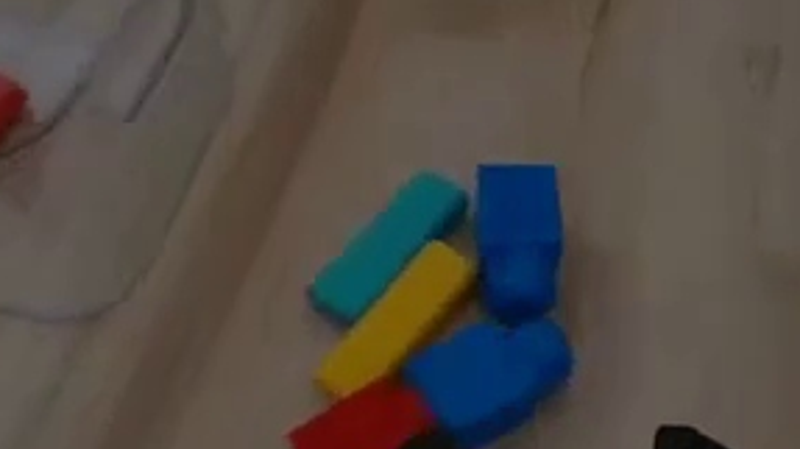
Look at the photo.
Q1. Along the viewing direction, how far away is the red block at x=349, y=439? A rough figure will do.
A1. About 30 cm.

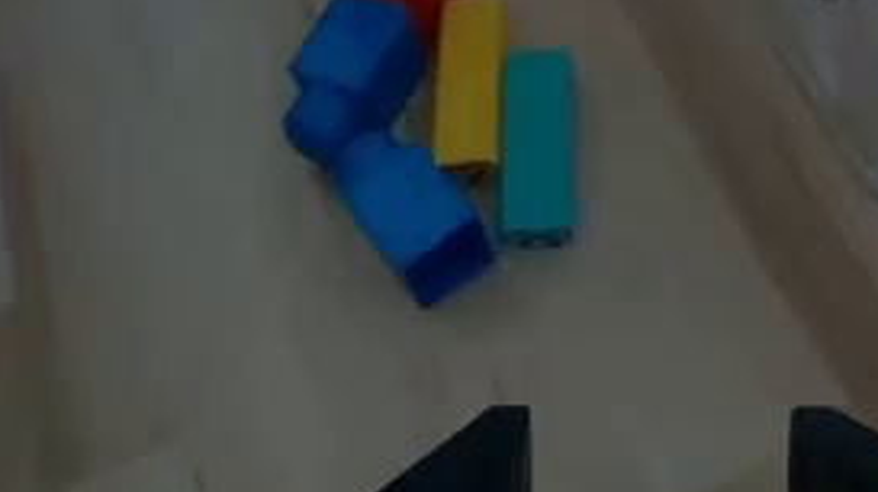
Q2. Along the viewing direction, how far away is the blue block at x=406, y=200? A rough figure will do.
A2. About 34 cm.

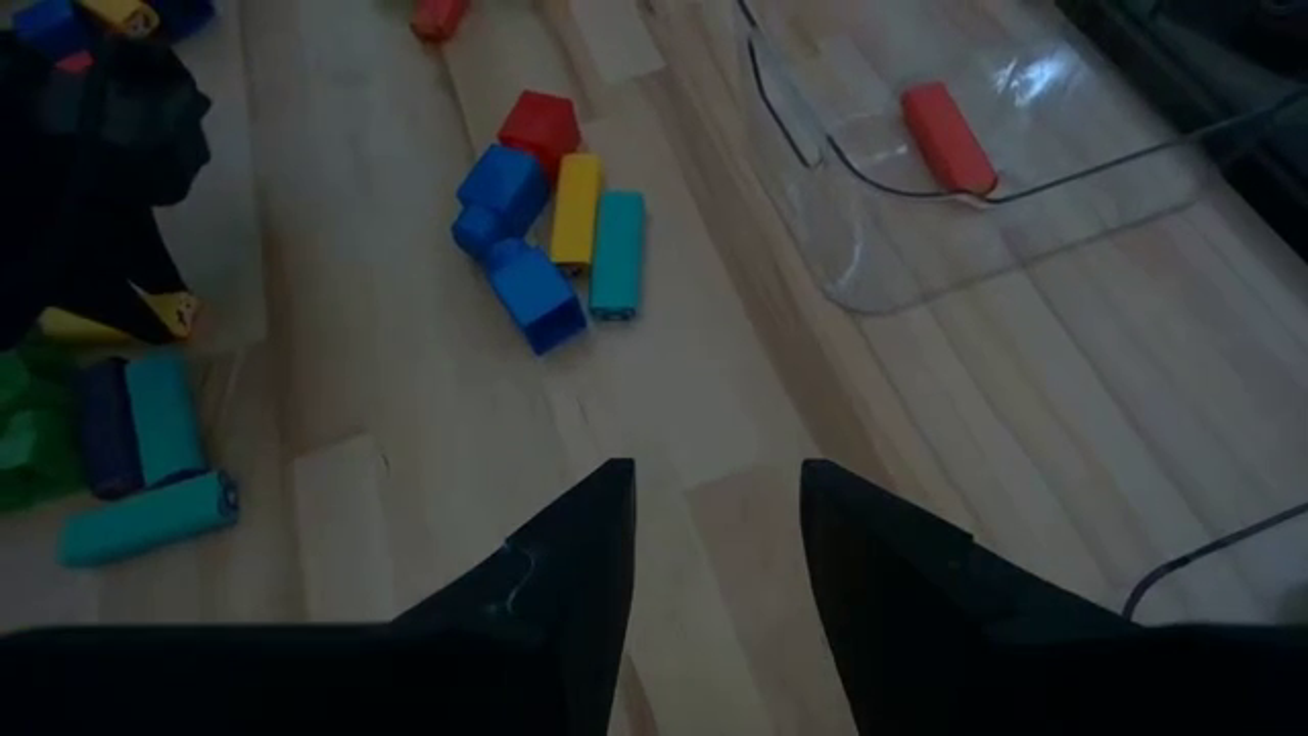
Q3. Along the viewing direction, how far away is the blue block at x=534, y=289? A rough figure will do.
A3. About 33 cm.

